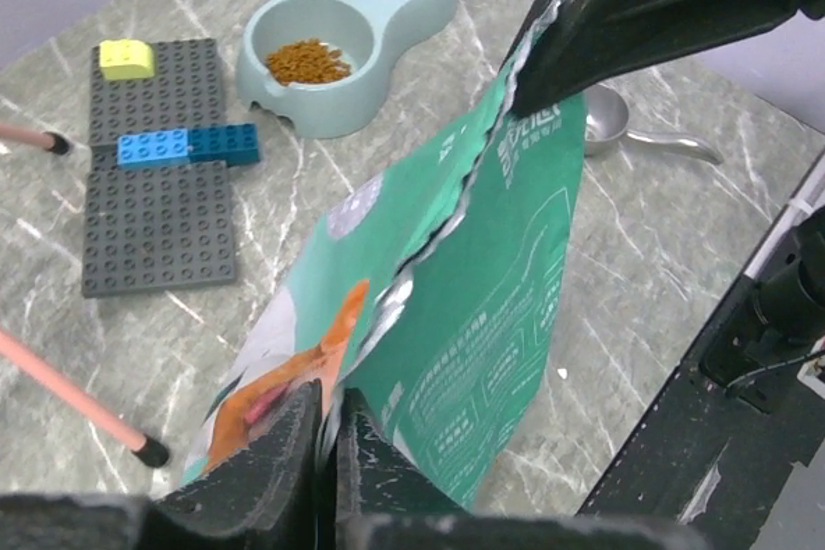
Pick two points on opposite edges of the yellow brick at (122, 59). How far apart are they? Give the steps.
Real span ≈ 5.0 cm
Opposite edges: (99, 59), (152, 59)
Span in pixels = 152 - 99 = 53 px
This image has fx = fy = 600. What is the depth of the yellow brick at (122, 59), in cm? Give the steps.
Depth = focal length * real span / span in pixels = 600 * 5.0 / 53 = 56.6 cm
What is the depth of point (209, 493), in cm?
8.2
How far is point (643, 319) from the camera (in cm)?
54.0
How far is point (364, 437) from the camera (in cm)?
10.6
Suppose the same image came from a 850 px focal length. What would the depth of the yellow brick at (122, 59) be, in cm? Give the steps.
Depth = focal length * real span / span in pixels = 850 * 5.0 / 53 = 80.2 cm
